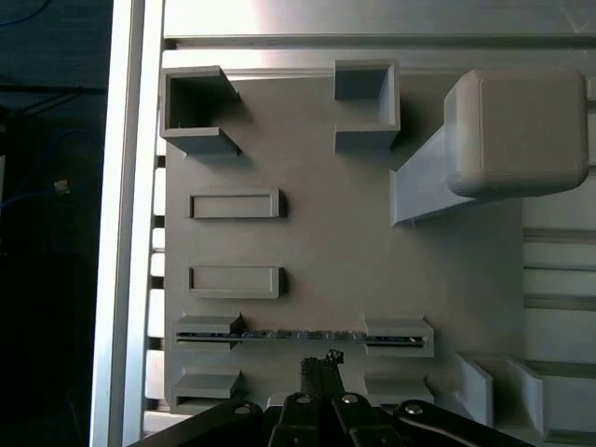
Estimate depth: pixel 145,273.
Around 24.1 cm
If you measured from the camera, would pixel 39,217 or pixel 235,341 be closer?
Pixel 235,341
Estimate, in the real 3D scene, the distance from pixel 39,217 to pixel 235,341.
Around 119.2 cm
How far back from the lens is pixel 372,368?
Around 22.0 cm
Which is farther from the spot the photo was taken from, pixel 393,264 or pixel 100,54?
Pixel 100,54
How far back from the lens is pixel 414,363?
Around 21.9 cm
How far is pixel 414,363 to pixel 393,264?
Around 6.0 cm
